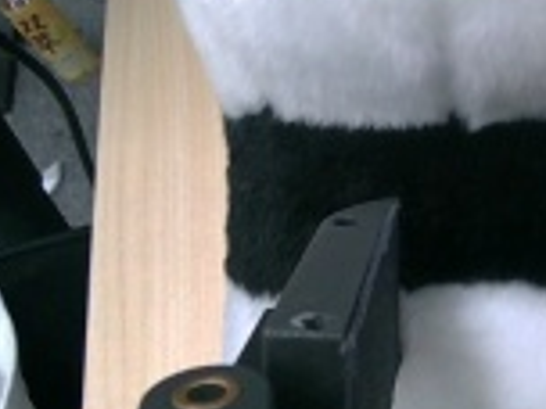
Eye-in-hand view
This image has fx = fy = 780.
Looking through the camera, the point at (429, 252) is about 0.13 metres away.
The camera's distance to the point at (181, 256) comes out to 0.29 metres.
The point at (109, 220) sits 0.31 metres from the camera.
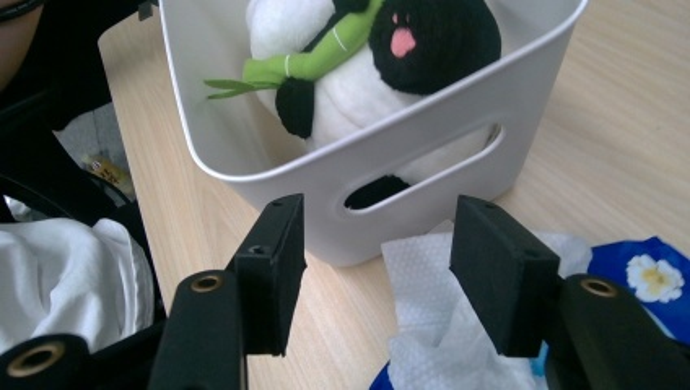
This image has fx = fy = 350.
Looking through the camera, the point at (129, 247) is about 0.42 metres away.
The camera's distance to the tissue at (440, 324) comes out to 0.19 metres.
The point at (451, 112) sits 0.15 metres from the camera.
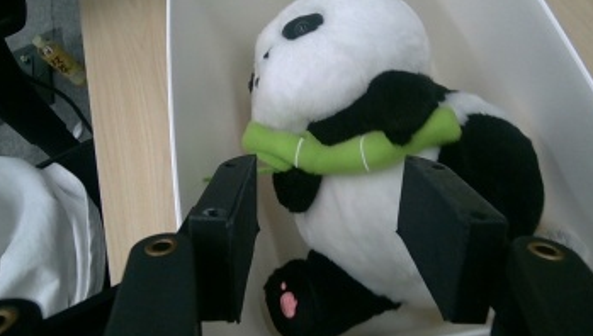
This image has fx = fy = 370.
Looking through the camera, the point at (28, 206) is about 0.38 metres away.
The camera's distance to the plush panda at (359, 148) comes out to 0.19 metres.
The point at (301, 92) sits 0.21 metres from the camera.
